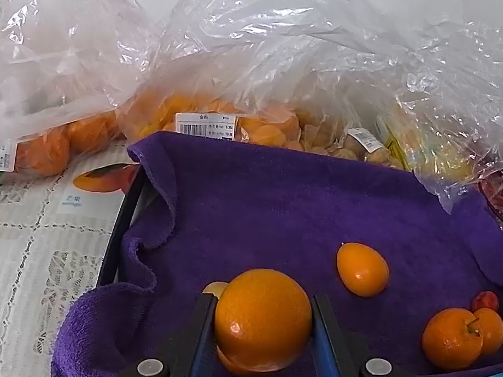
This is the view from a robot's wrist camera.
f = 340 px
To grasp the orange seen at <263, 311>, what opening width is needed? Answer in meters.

Around 0.030 meters

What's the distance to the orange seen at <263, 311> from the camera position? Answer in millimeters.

Around 98 millimeters

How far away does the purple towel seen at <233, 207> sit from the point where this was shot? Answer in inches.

Around 10.5 inches

